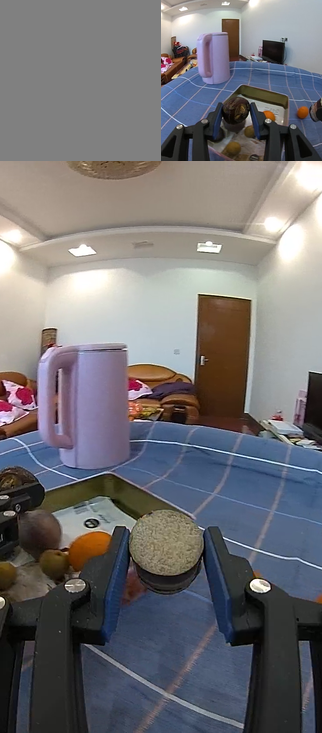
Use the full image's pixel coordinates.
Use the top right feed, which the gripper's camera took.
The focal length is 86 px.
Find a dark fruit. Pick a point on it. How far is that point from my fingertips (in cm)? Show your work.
Where the fingertips would meet: pixel (236, 105), depth ≈ 13.1 cm
Dark fruit: pixel (236, 110), depth ≈ 10.0 cm
Ahead = object depth − fingertip depth = 10.0 − 13.1 = -3.1 cm
Right of the fingertips ≈ 0.0 cm
Down from the fingertips ≈ -0.2 cm
Straight-line distance = √(ahead² + right² + down²) = √((-3.1)² + 0.0² + (-0.2)²) = 3.1 cm
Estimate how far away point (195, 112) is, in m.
0.21
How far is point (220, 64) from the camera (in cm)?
33.9
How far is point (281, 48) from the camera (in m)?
1.38
